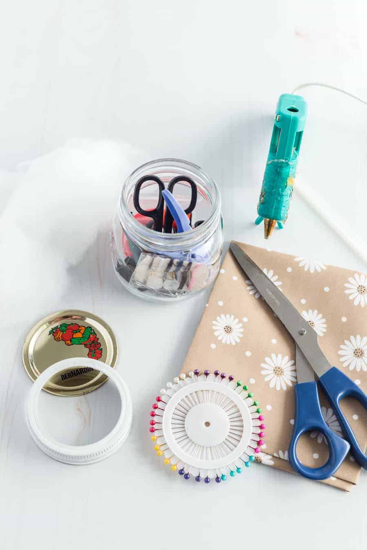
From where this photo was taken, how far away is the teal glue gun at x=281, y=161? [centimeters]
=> Approximately 65.8 centimeters.
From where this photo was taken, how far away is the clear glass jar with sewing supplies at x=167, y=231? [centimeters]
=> Approximately 64.5 centimeters.
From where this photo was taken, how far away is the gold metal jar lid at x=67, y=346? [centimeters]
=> Approximately 63.8 centimeters.
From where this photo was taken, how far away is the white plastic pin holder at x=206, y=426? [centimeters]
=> Approximately 60.4 centimeters.
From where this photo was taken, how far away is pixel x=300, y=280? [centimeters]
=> Approximately 66.8 centimeters.
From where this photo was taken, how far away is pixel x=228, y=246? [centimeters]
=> Approximately 68.9 centimeters.
